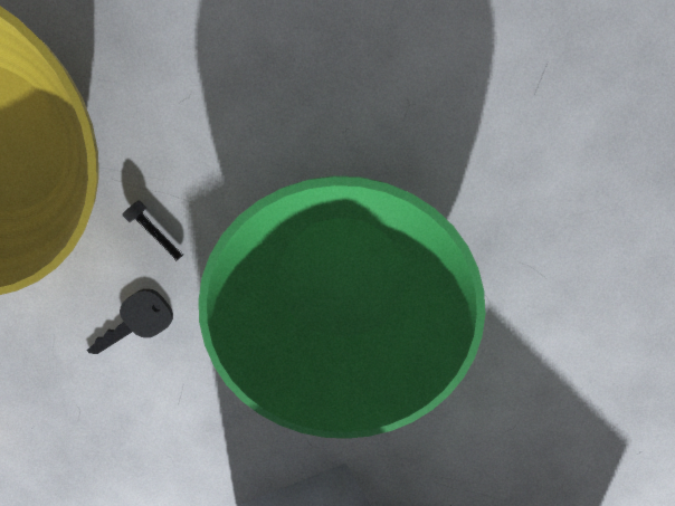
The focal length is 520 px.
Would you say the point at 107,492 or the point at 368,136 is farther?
the point at 107,492

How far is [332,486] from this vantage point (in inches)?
9.80

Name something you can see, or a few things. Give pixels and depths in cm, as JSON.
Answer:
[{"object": "bowl", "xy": [341, 307], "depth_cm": 22.9}, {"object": "key", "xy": [138, 320], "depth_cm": 23.4}, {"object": "bolt", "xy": [150, 228], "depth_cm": 21.7}]

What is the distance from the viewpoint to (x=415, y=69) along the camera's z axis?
0.201 meters

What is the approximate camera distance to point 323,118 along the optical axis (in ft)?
0.681

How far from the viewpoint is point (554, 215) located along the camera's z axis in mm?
219

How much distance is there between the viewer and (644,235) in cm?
22.1

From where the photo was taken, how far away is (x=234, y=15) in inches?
7.72

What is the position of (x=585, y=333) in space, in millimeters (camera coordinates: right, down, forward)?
(111, 36, 236)

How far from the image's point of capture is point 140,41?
20.0 centimetres

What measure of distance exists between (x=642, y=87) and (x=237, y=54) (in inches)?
6.18

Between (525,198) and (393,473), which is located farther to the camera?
(393,473)

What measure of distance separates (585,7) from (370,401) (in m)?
0.173

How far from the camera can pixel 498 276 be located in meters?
0.228

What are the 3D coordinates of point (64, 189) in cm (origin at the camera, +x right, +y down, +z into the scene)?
(-11.2, -2.6, 21.1)

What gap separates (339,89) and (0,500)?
272 millimetres

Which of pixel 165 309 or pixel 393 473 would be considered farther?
pixel 393 473

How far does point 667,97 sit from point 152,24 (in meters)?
0.201
